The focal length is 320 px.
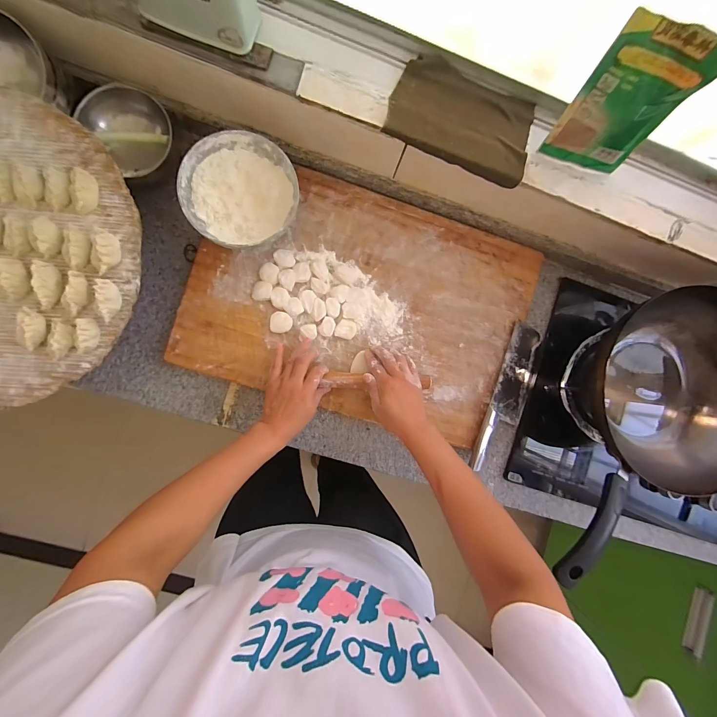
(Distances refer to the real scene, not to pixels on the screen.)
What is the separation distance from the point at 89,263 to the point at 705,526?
221.7 centimetres

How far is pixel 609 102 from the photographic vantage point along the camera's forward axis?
396 millimetres

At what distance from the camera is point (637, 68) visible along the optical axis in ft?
1.197

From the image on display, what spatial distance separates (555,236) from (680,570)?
3.155 ft

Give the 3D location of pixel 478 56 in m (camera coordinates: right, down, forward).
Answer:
(0.163, -0.410, 0.434)

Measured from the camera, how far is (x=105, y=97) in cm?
46.6

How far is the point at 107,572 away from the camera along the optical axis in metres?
0.301

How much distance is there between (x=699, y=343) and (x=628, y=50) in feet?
1.584

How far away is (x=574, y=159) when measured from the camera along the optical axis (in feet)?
1.527

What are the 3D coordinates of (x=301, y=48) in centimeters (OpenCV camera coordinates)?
(-7.5, -41.2, 42.4)

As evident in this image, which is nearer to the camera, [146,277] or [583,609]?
[146,277]

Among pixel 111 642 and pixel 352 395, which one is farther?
pixel 352 395

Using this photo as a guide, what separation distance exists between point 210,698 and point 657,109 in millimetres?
722

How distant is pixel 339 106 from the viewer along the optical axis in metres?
0.434

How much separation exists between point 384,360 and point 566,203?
1.194 ft

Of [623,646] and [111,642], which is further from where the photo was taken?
[623,646]

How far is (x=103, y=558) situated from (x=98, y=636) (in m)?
0.099

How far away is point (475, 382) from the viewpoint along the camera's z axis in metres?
0.579

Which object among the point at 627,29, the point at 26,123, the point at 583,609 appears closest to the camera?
the point at 627,29

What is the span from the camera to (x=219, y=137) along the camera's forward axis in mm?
478

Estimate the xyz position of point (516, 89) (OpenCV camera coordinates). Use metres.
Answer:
(0.223, -0.378, 0.451)

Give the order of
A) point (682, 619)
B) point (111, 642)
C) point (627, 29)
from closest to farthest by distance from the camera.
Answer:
point (111, 642) < point (627, 29) < point (682, 619)

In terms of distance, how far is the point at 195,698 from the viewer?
20.4 cm
